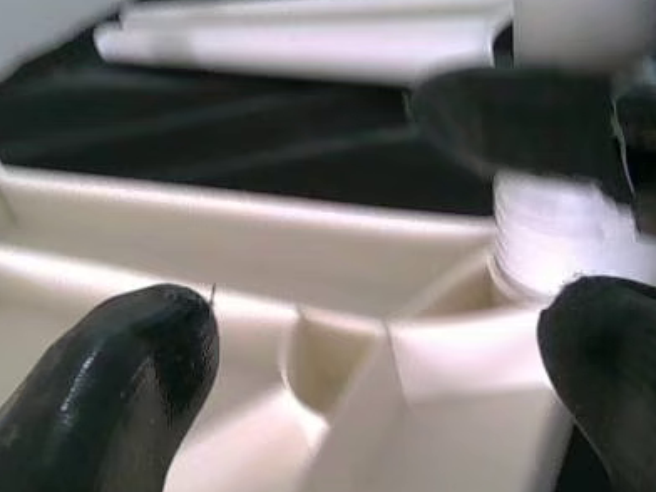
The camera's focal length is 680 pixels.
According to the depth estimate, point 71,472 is 6.0 centimetres from the camera.
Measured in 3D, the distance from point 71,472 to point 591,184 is 12.8 centimetres.
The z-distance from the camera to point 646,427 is 7.3 centimetres.
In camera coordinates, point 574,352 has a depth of 9.2 centimetres.
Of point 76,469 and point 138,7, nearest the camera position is point 76,469.
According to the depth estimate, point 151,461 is 7.4 centimetres from the camera.
